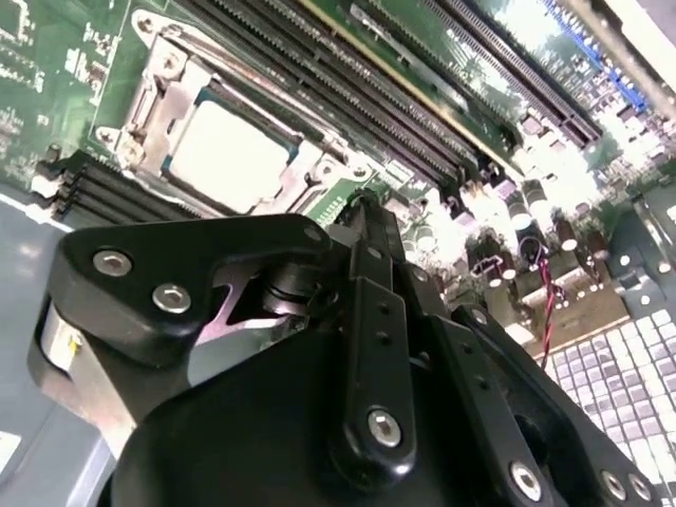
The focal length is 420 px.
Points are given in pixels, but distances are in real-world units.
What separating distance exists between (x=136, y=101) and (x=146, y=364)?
0.125m

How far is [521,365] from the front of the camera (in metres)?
0.105

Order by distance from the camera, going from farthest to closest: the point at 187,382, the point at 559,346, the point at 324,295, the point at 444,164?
the point at 559,346, the point at 444,164, the point at 324,295, the point at 187,382

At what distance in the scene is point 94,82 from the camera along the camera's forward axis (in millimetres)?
163

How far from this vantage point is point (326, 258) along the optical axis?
114 millimetres

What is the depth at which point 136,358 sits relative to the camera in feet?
0.236

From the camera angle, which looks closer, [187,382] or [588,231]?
[187,382]

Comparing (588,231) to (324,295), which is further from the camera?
(588,231)

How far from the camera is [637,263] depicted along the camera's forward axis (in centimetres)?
17.4

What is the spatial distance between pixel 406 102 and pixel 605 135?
7.6 centimetres

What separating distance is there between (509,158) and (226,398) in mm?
116

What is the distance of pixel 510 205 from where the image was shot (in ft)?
0.592

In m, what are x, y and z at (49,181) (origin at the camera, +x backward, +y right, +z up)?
(-0.179, -0.124, 0.030)

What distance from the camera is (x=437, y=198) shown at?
0.183 metres

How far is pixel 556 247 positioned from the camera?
0.192 meters

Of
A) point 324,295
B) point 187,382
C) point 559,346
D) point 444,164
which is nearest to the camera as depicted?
point 187,382

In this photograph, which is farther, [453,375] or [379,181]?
[379,181]

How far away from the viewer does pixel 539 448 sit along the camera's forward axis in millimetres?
93

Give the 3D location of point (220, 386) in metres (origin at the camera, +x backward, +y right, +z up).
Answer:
(-0.067, -0.019, -0.022)

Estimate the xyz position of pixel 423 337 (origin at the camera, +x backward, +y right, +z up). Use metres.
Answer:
(-0.101, 0.021, -0.021)

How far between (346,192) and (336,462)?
0.136 metres

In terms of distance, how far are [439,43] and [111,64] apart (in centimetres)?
12.1

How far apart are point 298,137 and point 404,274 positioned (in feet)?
0.242
